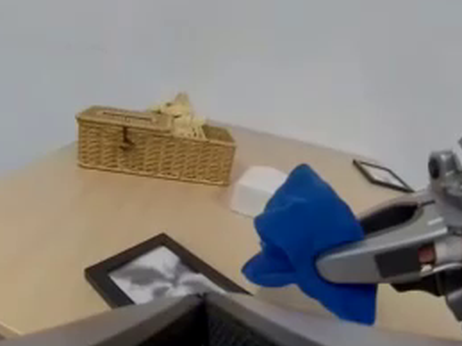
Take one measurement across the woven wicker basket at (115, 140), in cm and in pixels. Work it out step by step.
Actual span ≈ 29.2 cm
Opposite edges: (78, 134), (232, 155)
Apparent span = √((232 - 78)² + (155 - 134)²) = 155 px
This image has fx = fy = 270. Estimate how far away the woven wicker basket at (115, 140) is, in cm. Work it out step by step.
Depth = focal length · actual span / apparent span = 270 · 29.2 / 155 = 50.9 cm
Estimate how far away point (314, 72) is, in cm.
94.8
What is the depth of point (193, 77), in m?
1.06
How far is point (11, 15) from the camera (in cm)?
112.2
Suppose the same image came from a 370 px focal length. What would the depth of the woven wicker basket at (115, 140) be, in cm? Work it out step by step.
Depth = focal length · actual span / apparent span = 370 · 29.2 / 155 = 69.7 cm
